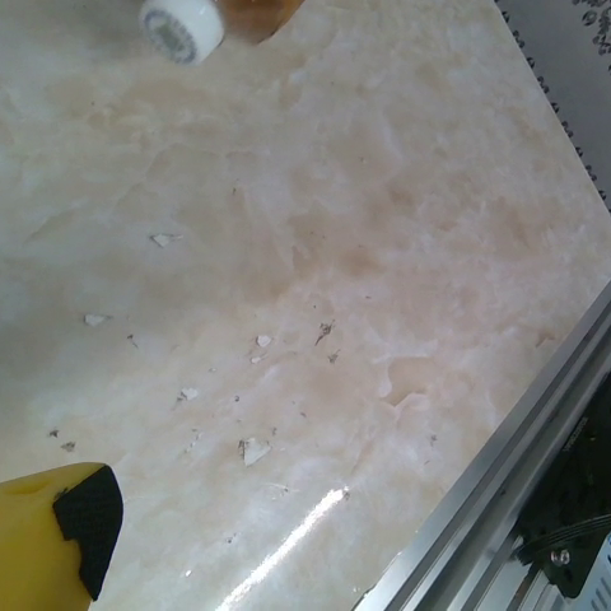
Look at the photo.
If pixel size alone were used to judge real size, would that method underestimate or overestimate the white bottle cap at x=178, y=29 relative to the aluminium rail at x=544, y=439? Overestimate
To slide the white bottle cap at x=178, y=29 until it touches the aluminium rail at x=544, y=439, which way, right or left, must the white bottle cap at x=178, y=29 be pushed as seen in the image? Right
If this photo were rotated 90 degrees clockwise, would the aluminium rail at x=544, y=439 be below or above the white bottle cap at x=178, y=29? Below
